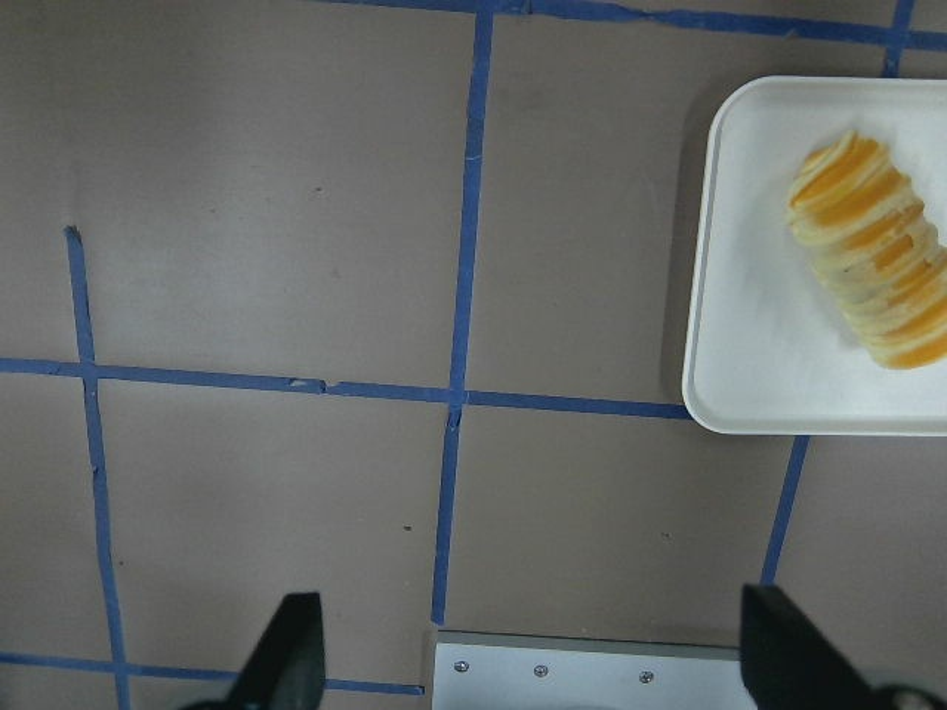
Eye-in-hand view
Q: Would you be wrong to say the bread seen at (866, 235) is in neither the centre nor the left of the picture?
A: no
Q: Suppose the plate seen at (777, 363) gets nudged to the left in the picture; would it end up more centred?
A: yes
